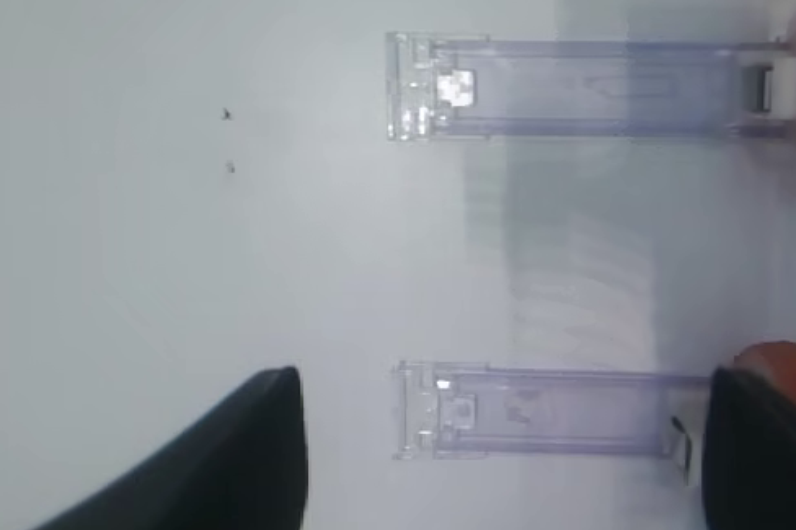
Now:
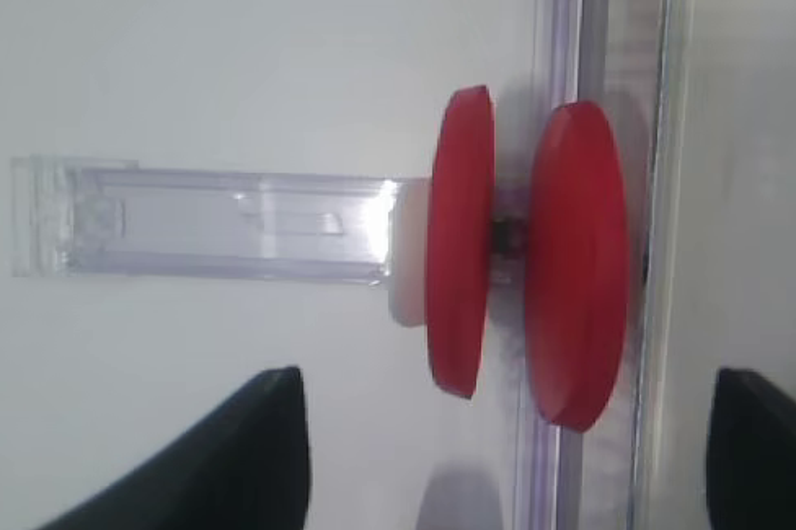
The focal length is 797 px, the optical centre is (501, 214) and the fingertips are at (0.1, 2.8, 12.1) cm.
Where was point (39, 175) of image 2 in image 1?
[407, 48]
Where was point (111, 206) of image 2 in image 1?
[465, 76]
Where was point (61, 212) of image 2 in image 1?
[425, 83]
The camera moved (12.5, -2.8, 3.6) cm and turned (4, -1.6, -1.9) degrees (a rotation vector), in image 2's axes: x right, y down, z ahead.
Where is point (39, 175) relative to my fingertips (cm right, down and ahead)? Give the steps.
In image 1: (407, 48)
Lens distortion: small
Corrected for the turn = (407, 48) rotated by (-4, 1.6, 1.9) degrees = (435, 103)
Shift in x = 435 - 39 = 396 px
Pixels from centre = 435 - 501 = -66 px
Depth = (focal length · move right - pixels from centre · move ahead) / shift = (797 · 12.5 - (-66) · 3.6) / 396 = (9962.5 - (-237.6)) / 396 = 10200.1 / 396 = 25.8 cm
Right of the camera ≈ -14.8 cm
Down from the camera ≈ -1.3 cm
From the fingertips = (right, down, depth) - fingertips = (-14.8, -1.3, 25.8) - (0.1, 2.8, 12.1) = (-14.9, -4.1, 13.7) cm
Would closing now pinch that exact spot? no
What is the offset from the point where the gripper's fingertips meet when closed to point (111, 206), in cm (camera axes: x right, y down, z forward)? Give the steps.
In image 1: (465, 76)
Lens distortion: small
Corrected for the turn = (465, 76) rotated by (-4, 1.6, 1.9) degrees = (491, 132)
Shift in x = 491 - 111 = 380 px
Pixels from centre = 491 - 501 = -10 px
Depth = (focal length · move right - pixels from centre · move ahead) / shift = (797 · 12.5 - (-10) · 3.6) / 380 = (9962.5 - (-36)) / 380 = 9998.5 / 380 = 26.3 cm
Right of the camera ≈ -12.7 cm
Down from the camera ≈ -0.3 cm
From the fingertips = (right, down, depth) - fingertips = (-12.7, -0.3, 26.3) - (0.1, 2.8, 12.1) = (-12.8, -3.1, 14.2) cm
Would closing now pinch that exact spot? no
